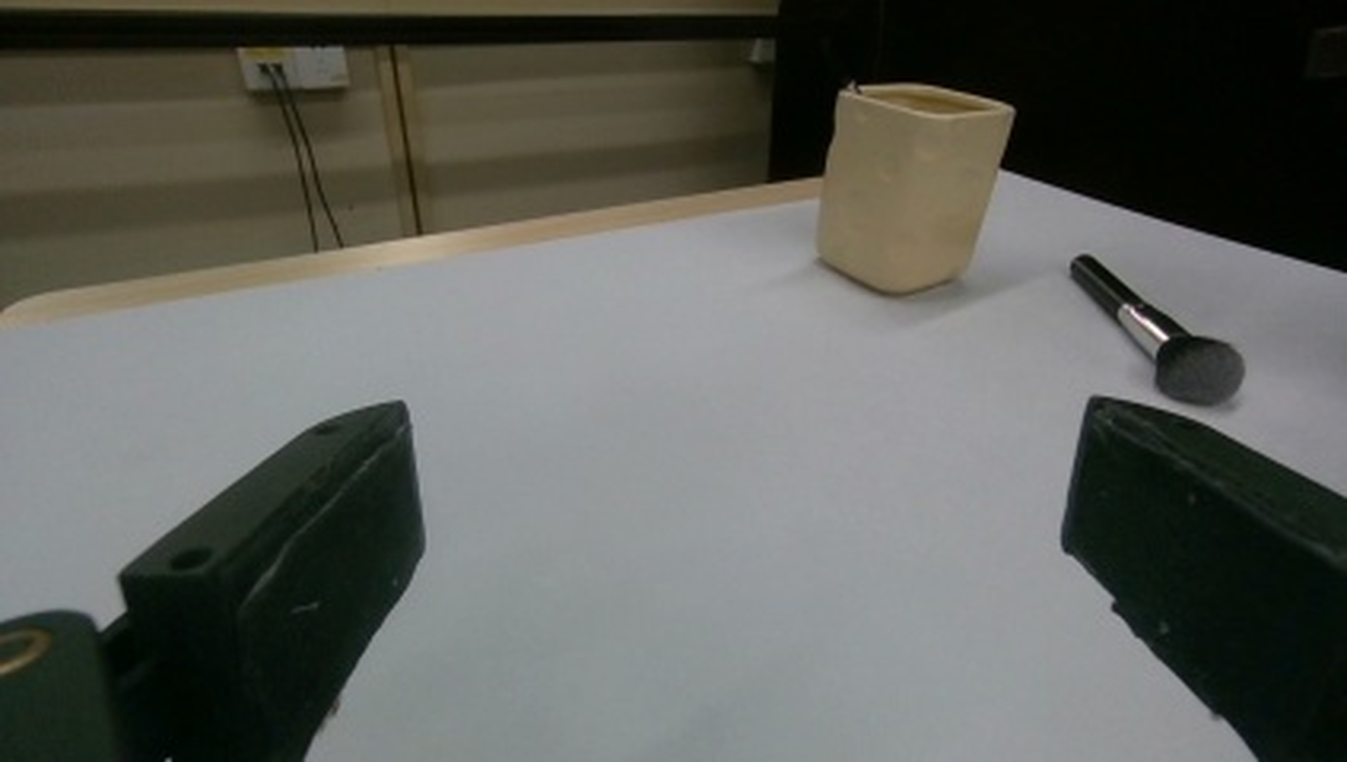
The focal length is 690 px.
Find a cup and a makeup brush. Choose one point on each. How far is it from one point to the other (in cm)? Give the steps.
Cup: at (919, 134), depth: about 37.0 cm
Makeup brush: at (1199, 363), depth: about 33.5 cm
Difference in the image plane: about 17.6 cm
Depth difference = 37.0 - 33.5 = 3.5 cm
Straight-line distance = sqrt(difference in the image plane^2 + depth difference^2) = sqrt(17.6^2 + 3.5^2) = 17.9 cm
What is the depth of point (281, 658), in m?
0.06
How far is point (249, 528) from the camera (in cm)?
6.0
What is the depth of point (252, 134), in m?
1.24
